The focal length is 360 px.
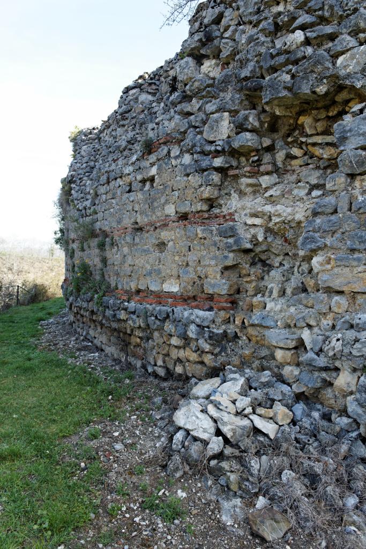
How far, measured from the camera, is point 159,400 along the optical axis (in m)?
4.38

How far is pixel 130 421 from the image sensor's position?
160 inches

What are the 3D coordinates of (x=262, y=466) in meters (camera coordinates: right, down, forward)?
(0.65, 1.56, 2.93)

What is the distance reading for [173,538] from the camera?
8.38ft

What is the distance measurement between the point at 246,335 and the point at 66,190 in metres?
6.82

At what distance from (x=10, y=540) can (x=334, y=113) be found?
4.40 meters

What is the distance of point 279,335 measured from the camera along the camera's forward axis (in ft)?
11.8

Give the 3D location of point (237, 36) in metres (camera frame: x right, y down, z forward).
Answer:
(0.61, -2.68, 4.04)

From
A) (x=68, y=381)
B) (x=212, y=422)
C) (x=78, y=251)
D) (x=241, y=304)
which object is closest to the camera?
(x=212, y=422)

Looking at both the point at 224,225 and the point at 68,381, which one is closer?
the point at 224,225

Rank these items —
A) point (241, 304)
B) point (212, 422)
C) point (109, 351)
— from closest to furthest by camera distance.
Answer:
1. point (212, 422)
2. point (241, 304)
3. point (109, 351)

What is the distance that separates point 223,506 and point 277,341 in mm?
1542

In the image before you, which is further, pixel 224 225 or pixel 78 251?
pixel 78 251

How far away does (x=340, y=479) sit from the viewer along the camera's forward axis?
2746mm

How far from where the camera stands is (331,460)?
282 cm

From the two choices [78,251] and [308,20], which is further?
[78,251]

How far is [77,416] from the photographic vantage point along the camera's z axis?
4148 mm

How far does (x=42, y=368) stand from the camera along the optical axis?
6.02 metres

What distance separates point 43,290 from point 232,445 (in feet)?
43.7

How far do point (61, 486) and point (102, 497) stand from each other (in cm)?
36

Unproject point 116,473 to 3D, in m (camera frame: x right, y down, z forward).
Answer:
(-0.60, 1.78, 3.21)

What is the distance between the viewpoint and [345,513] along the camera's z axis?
8.39ft

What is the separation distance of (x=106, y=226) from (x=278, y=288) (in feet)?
12.9
